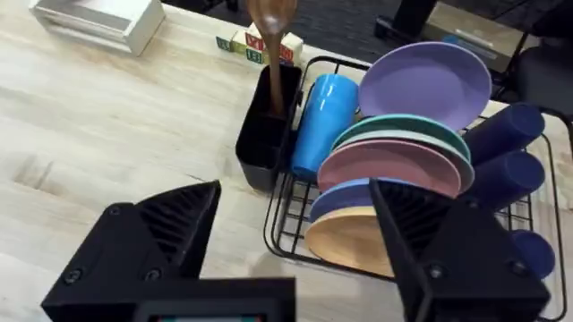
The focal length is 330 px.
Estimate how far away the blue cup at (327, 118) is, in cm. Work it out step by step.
True size ≈ 15.9 cm
Edges: (309, 180), (340, 75)
Apparent size = √((340 - 309)² + (180 - 75)²) = 109 px
Distance = focal length × true size / apparent size = 330 × 15.9 / 109 = 48.1 cm
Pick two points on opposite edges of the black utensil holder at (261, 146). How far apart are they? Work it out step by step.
True size ≈ 6.0 cm
Edges: (244, 120), (290, 131)
Apparent size = √((290 - 244)² + (131 - 120)²) = 47 px
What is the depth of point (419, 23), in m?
1.606
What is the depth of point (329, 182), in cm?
45.6
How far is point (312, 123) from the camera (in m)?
0.462
